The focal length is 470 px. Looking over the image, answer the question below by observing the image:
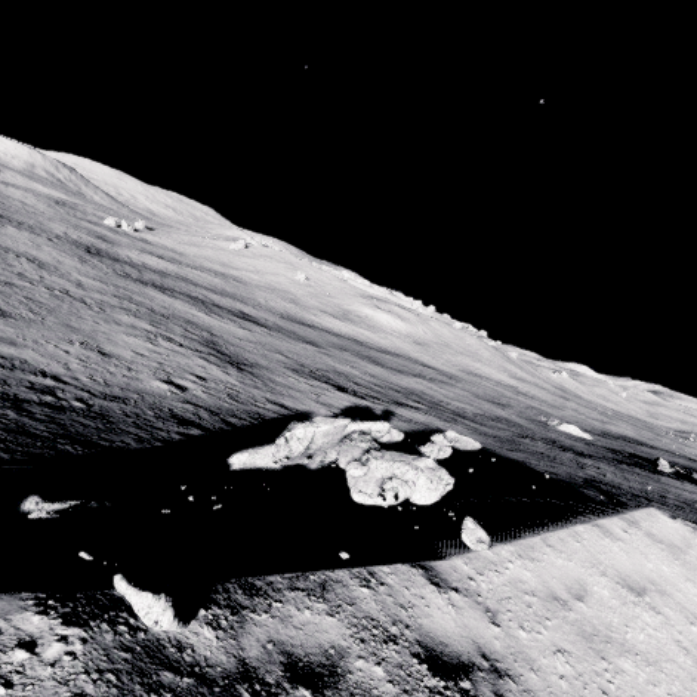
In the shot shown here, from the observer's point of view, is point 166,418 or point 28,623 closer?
point 28,623

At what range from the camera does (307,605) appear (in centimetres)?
394

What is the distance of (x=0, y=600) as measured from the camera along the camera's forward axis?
3193mm

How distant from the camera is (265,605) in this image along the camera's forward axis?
3760mm

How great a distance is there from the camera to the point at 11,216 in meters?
70.6

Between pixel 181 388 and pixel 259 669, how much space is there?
23.4 m

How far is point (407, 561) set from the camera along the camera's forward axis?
5.27 m

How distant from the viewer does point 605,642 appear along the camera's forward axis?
5.35 m

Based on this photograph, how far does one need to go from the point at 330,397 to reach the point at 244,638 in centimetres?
3157

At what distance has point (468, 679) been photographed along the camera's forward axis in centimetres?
404

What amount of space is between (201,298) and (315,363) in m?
22.7

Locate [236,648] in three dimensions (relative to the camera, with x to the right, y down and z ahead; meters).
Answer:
(-0.73, 2.00, 3.35)

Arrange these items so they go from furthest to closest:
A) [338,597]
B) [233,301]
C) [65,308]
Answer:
[233,301] > [65,308] > [338,597]

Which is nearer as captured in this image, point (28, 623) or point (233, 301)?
point (28, 623)

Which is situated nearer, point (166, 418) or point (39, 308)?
point (166, 418)

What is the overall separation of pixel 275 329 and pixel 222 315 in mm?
7178

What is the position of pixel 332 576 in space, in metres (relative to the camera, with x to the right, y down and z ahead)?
(-0.12, 2.02, 4.36)

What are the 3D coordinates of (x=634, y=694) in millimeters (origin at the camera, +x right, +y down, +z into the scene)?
(2953, 3558, 4797)

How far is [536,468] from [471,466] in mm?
7520

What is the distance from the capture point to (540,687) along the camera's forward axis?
436 cm

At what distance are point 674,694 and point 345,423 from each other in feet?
17.5

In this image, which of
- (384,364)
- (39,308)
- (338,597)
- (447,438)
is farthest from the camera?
(384,364)

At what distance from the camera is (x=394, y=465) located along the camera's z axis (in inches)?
275
